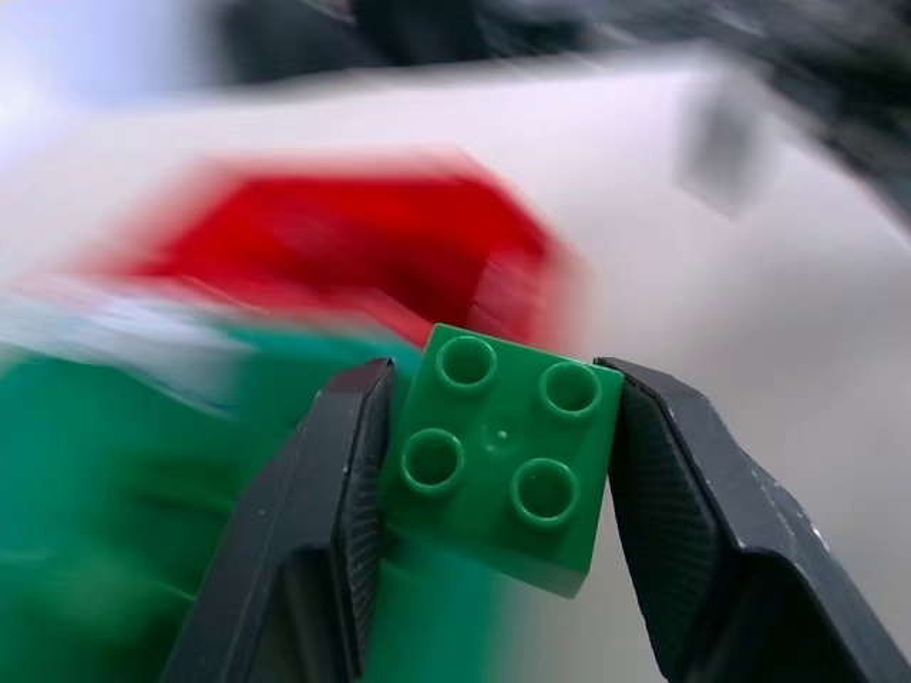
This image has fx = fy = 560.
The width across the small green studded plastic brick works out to 3.2 cm.
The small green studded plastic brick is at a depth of 8.4 cm.
